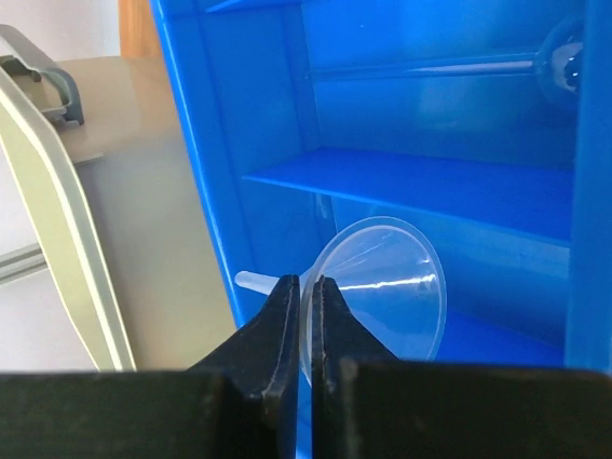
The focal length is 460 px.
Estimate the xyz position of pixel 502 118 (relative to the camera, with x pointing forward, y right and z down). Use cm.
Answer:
(18.5, 7.8, -4.4)

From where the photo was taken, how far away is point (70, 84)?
253 mm

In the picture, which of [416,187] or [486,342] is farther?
[486,342]

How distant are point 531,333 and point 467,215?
0.315 feet

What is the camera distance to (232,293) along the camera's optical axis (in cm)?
26.1

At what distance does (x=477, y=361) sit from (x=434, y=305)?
0.201 feet

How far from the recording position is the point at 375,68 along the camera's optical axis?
22.8 centimetres

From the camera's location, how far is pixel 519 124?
0.18 meters

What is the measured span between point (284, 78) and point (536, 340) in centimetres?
18.2

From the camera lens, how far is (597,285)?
9.5 cm

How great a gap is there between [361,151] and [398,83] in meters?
0.04

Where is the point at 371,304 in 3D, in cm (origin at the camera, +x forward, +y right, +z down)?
(16.3, 2.3, 2.6)

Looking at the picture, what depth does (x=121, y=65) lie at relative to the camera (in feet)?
1.20

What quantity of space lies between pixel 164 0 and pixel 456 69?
0.13m

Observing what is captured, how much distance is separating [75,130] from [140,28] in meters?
0.23

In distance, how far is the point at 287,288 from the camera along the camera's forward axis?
130 millimetres

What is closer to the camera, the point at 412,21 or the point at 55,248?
the point at 412,21

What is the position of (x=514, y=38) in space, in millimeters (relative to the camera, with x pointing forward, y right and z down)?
(170, 77, -70)

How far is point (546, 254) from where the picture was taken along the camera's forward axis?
7.51 inches

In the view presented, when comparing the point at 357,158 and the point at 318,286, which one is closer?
the point at 318,286

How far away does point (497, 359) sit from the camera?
0.21 metres

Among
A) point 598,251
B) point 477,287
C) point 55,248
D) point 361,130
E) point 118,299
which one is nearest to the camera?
point 598,251

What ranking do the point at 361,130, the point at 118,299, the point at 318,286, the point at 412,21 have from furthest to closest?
1. the point at 118,299
2. the point at 361,130
3. the point at 412,21
4. the point at 318,286
